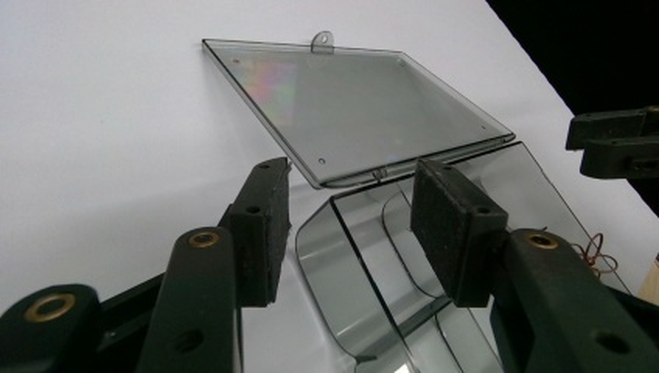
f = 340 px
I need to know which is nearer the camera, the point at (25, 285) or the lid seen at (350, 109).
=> The point at (25, 285)
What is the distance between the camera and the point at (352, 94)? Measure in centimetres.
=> 21.7cm
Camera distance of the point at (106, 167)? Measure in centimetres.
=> 13.8cm
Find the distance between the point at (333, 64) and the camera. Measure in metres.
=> 0.244m
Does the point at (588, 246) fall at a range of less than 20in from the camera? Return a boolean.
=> True
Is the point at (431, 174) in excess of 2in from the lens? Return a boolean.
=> True
